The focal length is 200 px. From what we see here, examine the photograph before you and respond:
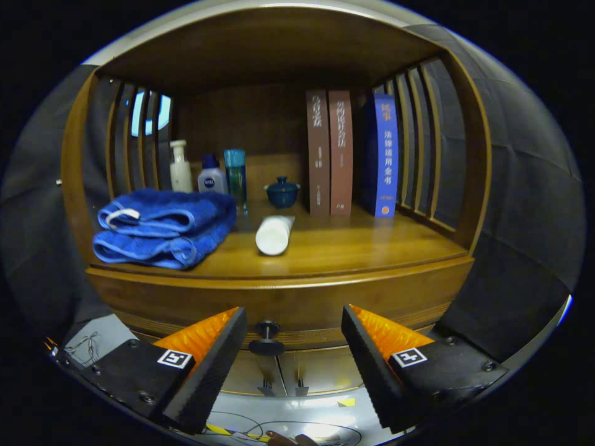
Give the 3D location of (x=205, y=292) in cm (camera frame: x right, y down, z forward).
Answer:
(-8.5, 7.3, 16.3)

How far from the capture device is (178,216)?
20.5 cm

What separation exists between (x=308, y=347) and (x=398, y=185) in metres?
0.377

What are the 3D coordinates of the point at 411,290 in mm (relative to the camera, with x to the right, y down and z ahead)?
(123, 82, 181)

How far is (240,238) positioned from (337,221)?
159 mm

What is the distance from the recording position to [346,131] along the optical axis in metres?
0.313

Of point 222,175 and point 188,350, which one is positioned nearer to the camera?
point 188,350

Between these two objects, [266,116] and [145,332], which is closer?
[145,332]

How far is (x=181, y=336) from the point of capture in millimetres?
83

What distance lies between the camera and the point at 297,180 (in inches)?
19.89

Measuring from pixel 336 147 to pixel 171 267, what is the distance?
1.060 feet

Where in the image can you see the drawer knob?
(266, 337)

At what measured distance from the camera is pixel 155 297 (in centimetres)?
16.2

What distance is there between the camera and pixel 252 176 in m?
0.493

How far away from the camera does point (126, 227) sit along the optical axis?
0.600 ft

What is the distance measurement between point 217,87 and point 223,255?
497 mm

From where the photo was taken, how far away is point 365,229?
11.54 inches

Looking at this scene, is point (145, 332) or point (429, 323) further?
point (429, 323)
